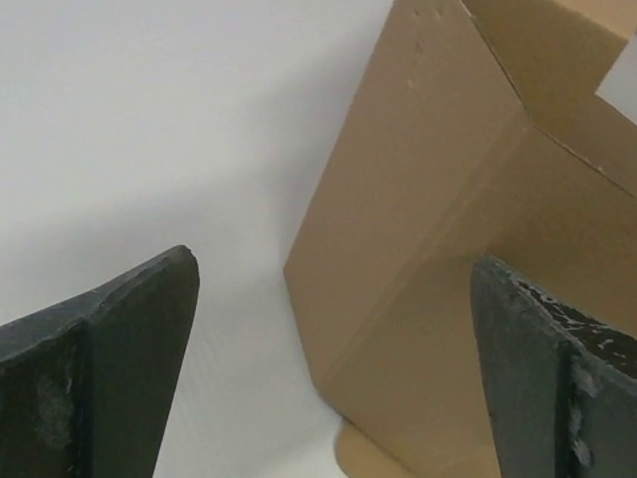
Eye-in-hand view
To get my fingers lined up with the plain brown corrugated cardboard box at (491, 162), which way and how far do I move sideways in metres? 0.040 metres to the right, roughly.
Can you tell how far the plain brown corrugated cardboard box at (491, 162) is from the camera in metres? It's 0.144 metres away.
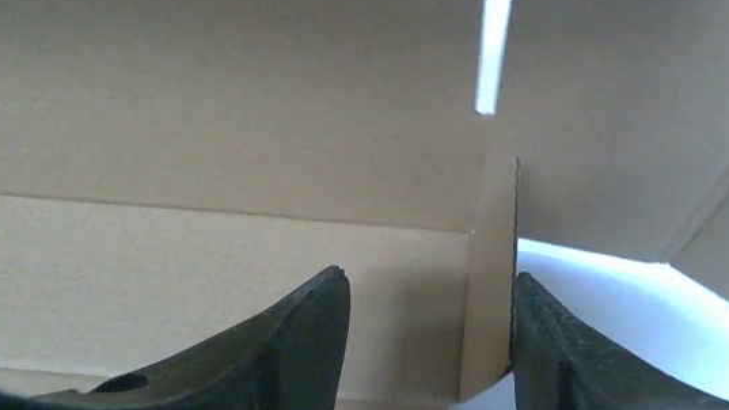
To get my fingers lined up with the plain brown corrugated cardboard box at (179, 125), which way and how far do I move sideways in metres? 0.065 metres to the left, roughly.
Can you tell how far the plain brown corrugated cardboard box at (179, 125) is from the camera in metres? It's 0.152 metres away.
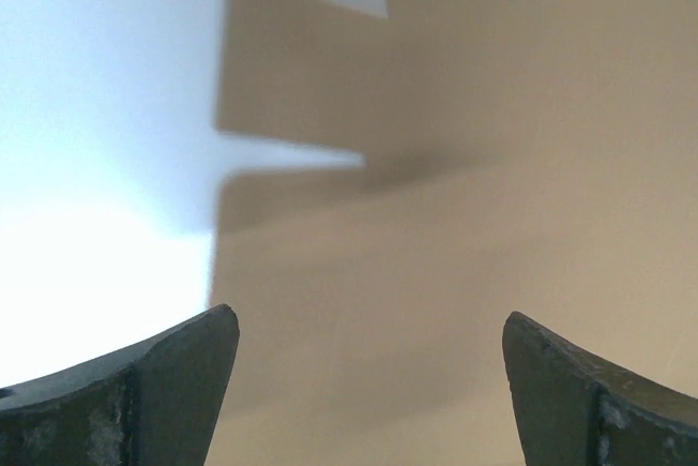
To get my fingers lined up with the plain brown corrugated cardboard box at (563, 125), which way and how far do I move sideways in metres? 0.089 metres to the right, roughly.
Can you tell how far the plain brown corrugated cardboard box at (563, 125) is from the camera in metres? It's 0.220 metres away.
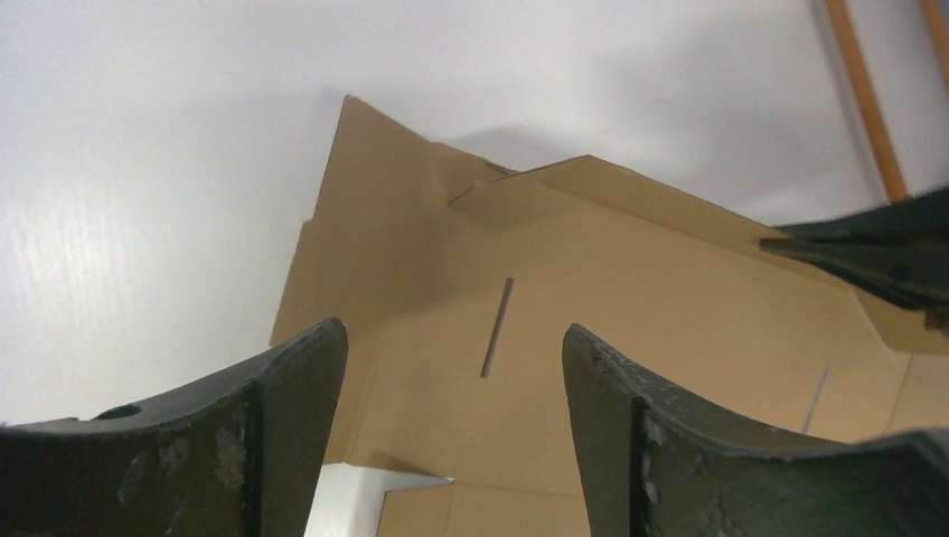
To get my fingers lined up with the plain brown corrugated cardboard box at (630, 260), which way and how far do I move sideways in metres? 0.110 metres to the right, roughly.
Can you tell how far the plain brown corrugated cardboard box at (630, 260) is from the camera in metres? It's 0.322 metres away.
